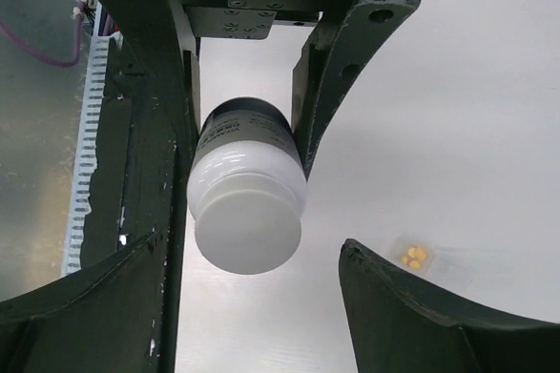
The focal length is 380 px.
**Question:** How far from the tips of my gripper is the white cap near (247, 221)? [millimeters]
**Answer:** The white cap near (247, 221) is 21 millimeters away.

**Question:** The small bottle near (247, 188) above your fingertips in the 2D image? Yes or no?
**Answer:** Yes.

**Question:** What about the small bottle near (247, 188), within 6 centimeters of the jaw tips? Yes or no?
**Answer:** Yes

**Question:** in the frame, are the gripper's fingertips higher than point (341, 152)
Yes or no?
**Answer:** No.

